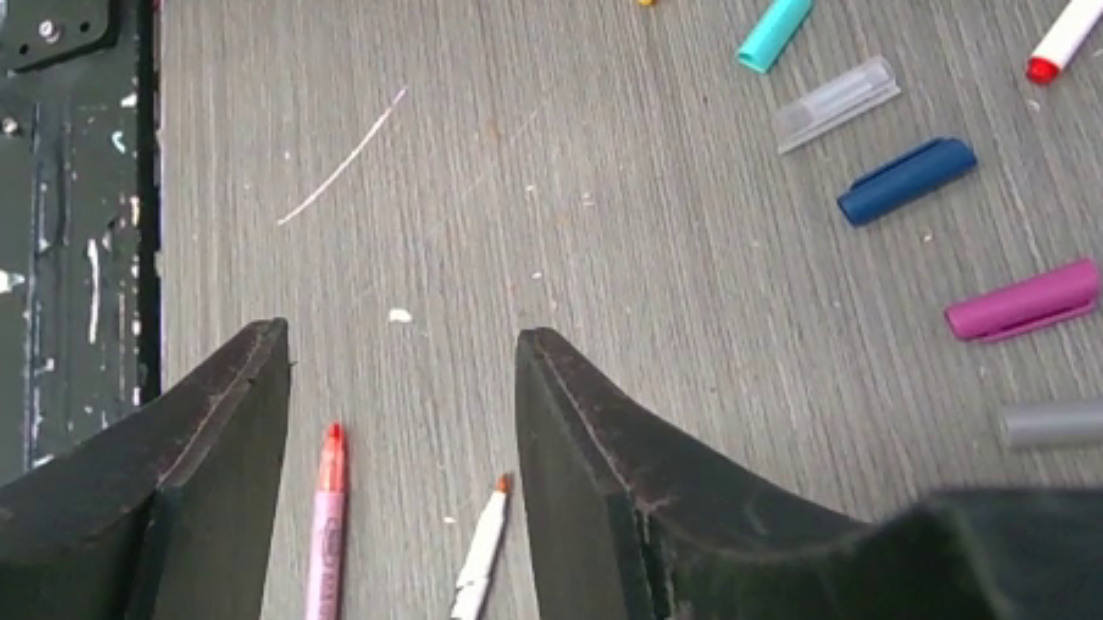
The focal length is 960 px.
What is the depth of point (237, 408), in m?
0.106
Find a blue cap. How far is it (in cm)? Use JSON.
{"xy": [940, 159], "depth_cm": 30.2}
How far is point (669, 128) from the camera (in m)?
0.353
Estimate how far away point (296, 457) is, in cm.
38.0
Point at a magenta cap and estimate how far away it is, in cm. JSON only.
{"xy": [1057, 294], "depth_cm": 28.0}
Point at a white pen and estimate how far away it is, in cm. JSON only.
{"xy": [1079, 13], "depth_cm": 30.0}
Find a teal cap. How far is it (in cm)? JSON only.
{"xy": [765, 42], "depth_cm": 33.7}
